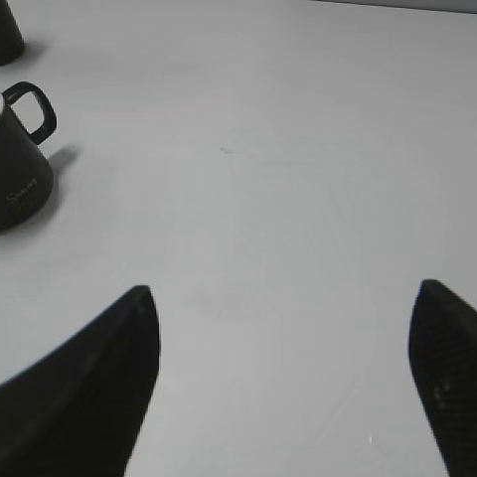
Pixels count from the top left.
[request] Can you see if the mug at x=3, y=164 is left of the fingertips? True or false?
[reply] true
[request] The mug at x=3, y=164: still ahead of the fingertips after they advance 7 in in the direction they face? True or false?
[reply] true
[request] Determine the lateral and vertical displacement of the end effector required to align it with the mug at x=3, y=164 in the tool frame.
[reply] left by 8.1 in, then down by 1.5 in
